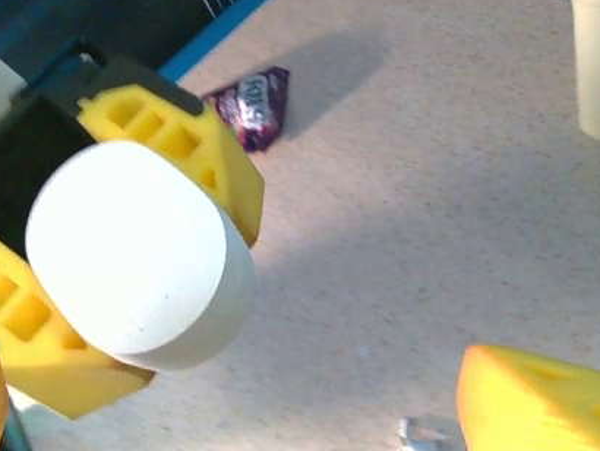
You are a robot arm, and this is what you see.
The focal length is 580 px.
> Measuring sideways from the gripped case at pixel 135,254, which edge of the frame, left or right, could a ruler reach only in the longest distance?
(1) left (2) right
2
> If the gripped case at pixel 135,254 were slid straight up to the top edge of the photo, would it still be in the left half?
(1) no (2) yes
2
